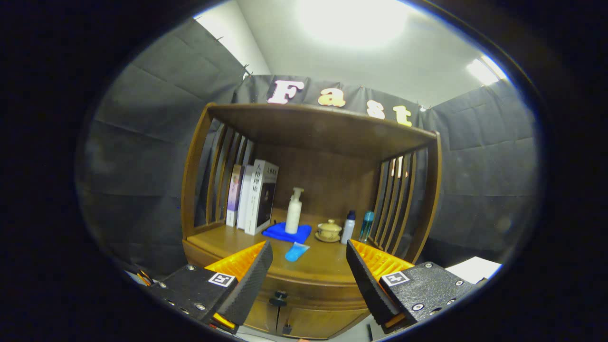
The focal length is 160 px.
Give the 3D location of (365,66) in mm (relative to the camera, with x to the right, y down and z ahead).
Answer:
(772, -1704, 1437)

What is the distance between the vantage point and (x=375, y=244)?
0.447 m

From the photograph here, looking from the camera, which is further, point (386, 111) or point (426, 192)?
point (386, 111)

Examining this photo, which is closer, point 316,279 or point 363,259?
point 363,259

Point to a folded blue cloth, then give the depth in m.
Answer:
(303, 233), 0.486 m

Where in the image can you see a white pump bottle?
[294,211]

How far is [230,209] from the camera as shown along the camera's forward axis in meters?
0.456

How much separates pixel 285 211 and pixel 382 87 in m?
2.252

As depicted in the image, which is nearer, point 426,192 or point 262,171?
point 426,192

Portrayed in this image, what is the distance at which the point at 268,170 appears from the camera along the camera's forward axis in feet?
1.573

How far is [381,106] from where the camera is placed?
1.091 meters

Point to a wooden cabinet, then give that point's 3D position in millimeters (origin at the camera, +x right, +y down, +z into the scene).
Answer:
(313, 280), at (12, 240, 248)

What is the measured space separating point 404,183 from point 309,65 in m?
2.327

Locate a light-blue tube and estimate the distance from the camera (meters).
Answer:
(296,251), 0.357 meters

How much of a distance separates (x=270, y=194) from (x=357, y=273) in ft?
1.580

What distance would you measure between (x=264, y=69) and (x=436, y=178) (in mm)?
2526

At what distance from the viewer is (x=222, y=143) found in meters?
0.378

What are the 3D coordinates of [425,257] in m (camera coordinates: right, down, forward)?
(0.922, 0.721, 0.782)

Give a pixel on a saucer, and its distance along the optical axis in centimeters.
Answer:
(324, 240), 47.7 centimeters

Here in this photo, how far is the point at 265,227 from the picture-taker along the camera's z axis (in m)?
0.534

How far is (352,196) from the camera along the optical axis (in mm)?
599

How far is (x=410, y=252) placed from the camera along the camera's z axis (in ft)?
0.829

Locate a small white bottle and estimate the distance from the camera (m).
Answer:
(348, 227), 0.481 m
